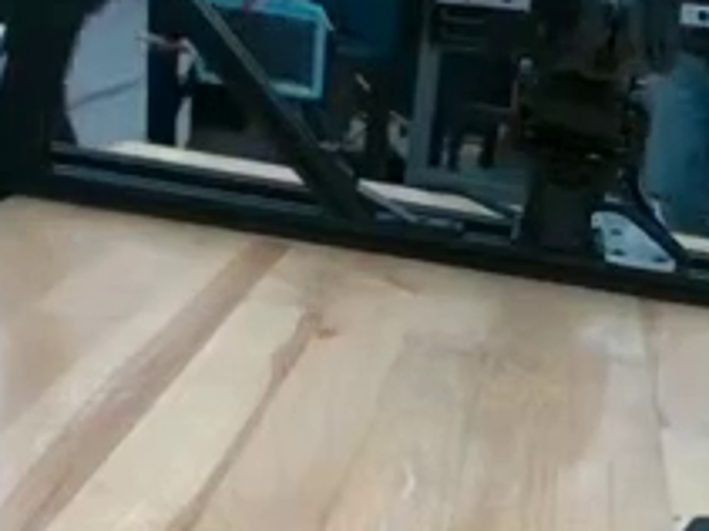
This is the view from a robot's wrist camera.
**Question:** How much farther than the spot at pixel (529, 48) is the spot at pixel (92, 21) from the camera?
**Answer:** Estimated 23.5 cm.

**Question:** Could you check if the spot at pixel (55, 428) is closer to the camera than 100 cm? (Y/N)
**Answer:** Y

**Question:** For this photo, is the spot at pixel (697, 320) or the spot at pixel (213, 173) closer to the camera?
**Answer:** The spot at pixel (697, 320), by the look of it.

**Question:** Does the camera see the spot at pixel (126, 445) at a greater distance than the spot at pixel (327, 173)? (Y/N)
**Answer:** N

**Question:** What's the as-the-crow-flies distance from the spot at pixel (327, 173) to the spot at pixel (529, 48)?
**Answer:** It's about 22.1 cm.

**Question:** How far do you reckon the spot at pixel (126, 445) is from the spot at pixel (92, 21)?
**Answer:** I'd say 40.8 cm.

